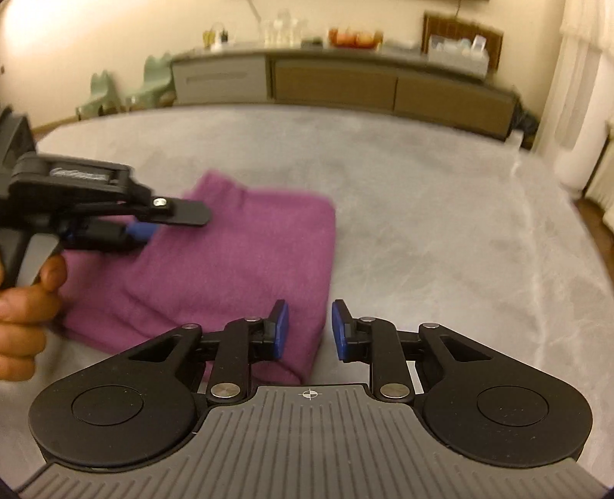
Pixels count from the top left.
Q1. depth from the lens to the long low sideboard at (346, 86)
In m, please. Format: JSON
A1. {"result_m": 1.134}

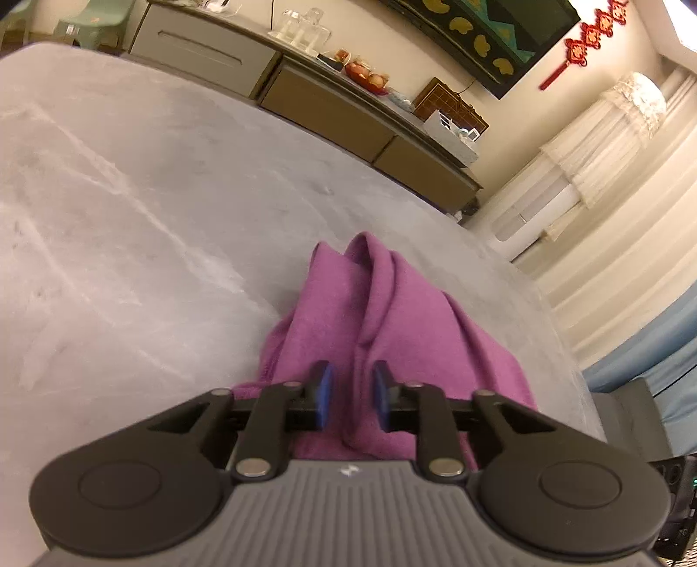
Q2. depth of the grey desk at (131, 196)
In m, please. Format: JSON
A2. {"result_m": 0.186}

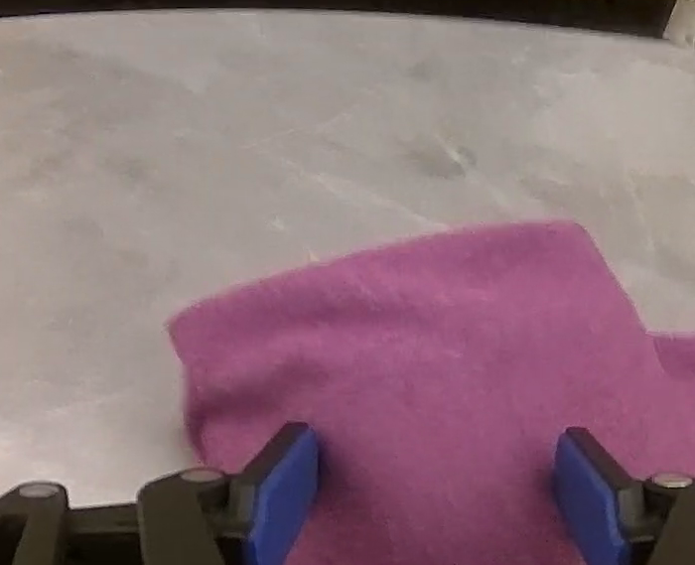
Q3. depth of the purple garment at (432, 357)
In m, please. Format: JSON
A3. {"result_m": 0.160}

